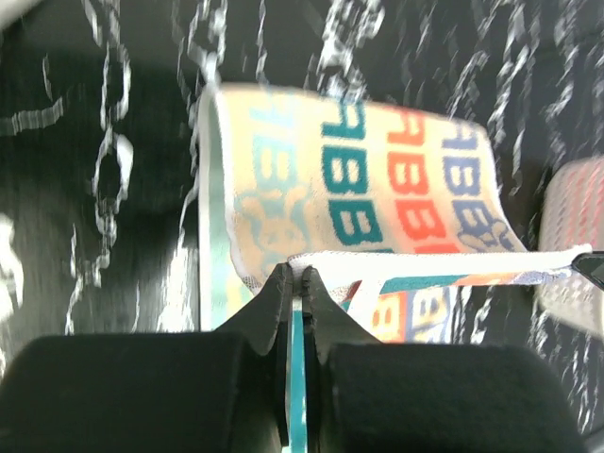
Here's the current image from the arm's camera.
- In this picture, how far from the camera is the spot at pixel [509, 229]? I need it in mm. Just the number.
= 313
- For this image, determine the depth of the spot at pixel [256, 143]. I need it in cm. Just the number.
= 23.2
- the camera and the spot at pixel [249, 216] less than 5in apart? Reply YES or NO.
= NO
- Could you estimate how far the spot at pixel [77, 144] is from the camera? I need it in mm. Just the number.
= 206
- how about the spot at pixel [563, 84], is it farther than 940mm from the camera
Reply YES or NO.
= NO
